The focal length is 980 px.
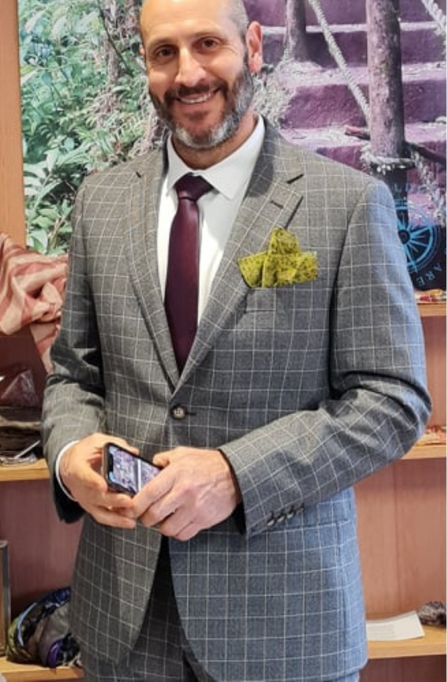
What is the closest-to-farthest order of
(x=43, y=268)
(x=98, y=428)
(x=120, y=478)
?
(x=120, y=478), (x=98, y=428), (x=43, y=268)

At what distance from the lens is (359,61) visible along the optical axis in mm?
2244

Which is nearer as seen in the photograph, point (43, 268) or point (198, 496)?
point (198, 496)

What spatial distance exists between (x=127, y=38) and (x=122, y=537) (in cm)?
123

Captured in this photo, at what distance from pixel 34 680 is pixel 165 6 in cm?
145

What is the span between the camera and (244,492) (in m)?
1.33

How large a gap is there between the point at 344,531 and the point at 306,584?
106 mm

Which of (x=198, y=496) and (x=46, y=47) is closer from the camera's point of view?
(x=198, y=496)

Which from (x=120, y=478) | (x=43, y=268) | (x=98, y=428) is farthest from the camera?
(x=43, y=268)

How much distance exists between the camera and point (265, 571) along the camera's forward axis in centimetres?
141

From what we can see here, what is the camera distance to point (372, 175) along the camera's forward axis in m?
2.28

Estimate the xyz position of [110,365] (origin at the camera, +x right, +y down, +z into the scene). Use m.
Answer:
(-0.17, 0.04, 1.51)

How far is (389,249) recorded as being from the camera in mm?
1418

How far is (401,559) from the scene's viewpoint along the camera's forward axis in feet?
7.89

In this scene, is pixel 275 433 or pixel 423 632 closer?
pixel 275 433

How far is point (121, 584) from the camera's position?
1447 mm

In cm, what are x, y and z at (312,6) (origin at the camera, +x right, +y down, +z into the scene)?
(20, -76, 222)

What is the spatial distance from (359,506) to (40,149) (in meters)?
1.13

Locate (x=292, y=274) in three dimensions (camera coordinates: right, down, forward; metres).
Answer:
(0.10, -0.10, 1.40)

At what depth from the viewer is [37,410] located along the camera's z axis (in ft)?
7.04

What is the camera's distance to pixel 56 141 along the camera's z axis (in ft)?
7.29

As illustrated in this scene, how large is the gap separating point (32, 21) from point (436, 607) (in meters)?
1.65

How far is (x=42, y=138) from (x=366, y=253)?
3.53 feet
